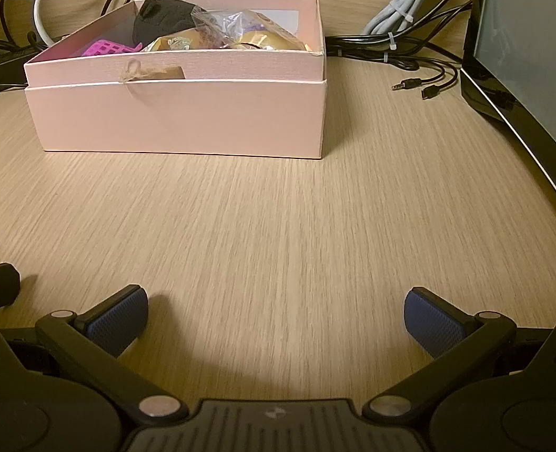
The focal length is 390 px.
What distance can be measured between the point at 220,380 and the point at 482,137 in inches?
9.56

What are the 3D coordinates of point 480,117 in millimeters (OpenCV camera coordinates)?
(165, -86, 279)

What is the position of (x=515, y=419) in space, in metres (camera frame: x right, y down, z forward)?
(0.038, 0.032, 0.049)

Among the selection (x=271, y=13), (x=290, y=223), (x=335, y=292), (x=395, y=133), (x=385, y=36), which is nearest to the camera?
(x=335, y=292)

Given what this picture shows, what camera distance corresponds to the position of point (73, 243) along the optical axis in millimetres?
171

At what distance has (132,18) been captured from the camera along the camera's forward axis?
0.303 meters

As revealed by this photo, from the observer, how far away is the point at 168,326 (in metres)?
0.140

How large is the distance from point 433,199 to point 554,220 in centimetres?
7.8

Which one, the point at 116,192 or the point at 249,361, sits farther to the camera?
the point at 116,192

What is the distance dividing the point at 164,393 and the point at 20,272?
5.44 inches

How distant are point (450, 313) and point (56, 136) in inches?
9.79

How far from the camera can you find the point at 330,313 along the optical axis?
0.145 meters

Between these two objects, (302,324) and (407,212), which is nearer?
(302,324)

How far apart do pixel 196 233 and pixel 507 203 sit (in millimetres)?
169

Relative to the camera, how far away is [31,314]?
5.22 inches

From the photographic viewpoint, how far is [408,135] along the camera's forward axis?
250 millimetres

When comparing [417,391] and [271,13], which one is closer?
[417,391]

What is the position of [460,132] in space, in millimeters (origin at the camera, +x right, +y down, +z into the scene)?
(132, -66, 255)

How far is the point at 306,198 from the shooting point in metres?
0.198

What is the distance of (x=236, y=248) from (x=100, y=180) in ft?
0.328

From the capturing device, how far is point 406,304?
125mm

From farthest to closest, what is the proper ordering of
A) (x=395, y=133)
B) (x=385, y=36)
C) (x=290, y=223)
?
(x=385, y=36)
(x=395, y=133)
(x=290, y=223)

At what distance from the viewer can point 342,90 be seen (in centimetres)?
30.5
